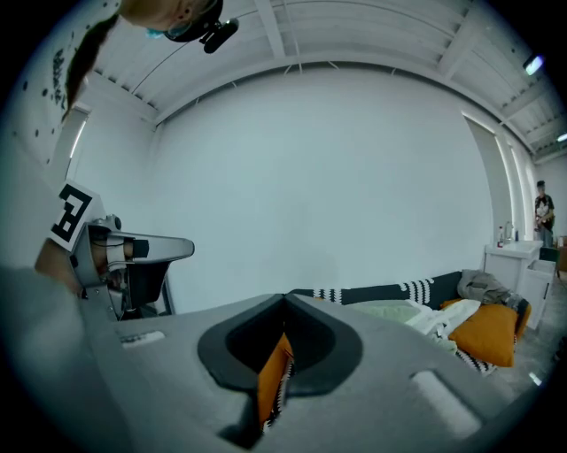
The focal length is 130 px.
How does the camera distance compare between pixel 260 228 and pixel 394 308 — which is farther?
pixel 260 228

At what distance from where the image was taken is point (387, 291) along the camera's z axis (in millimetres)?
676

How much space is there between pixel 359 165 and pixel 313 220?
1.655 feet

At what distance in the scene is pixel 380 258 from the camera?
755 mm

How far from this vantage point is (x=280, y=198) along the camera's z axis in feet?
2.937

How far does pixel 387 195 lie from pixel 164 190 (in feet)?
6.719

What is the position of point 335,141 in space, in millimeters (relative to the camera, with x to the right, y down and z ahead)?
(361, -617, 829)

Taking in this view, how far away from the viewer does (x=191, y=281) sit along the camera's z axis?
1.036 metres

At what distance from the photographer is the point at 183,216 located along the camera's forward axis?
1.065 metres

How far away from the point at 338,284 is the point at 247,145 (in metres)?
1.233

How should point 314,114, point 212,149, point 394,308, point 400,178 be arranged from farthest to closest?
point 212,149 → point 314,114 → point 400,178 → point 394,308

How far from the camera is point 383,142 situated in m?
0.755

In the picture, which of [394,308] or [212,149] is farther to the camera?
[212,149]

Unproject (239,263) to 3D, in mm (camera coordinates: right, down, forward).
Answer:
(-334, 268, 941)

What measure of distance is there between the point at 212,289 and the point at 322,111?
1713 mm

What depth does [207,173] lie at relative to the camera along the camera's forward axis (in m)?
1.022

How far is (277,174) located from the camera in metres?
0.904
